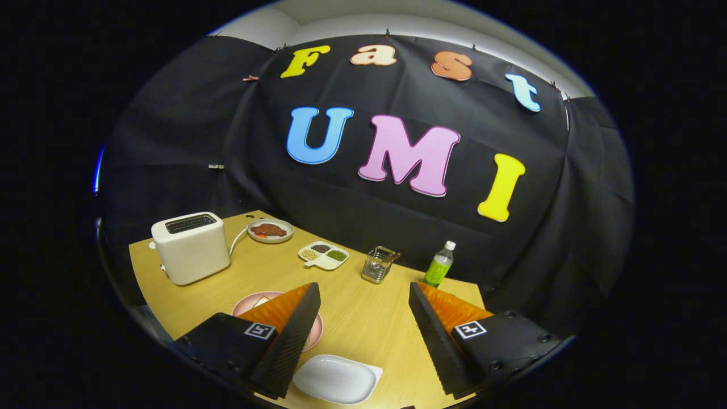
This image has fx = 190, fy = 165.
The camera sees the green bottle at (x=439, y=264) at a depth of 486 millimeters.
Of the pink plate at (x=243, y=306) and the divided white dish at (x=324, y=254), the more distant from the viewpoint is the divided white dish.
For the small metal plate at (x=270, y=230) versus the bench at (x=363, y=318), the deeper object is the small metal plate.
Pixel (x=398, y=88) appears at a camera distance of 605 millimeters.
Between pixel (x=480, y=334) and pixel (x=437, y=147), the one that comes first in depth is pixel (x=480, y=334).
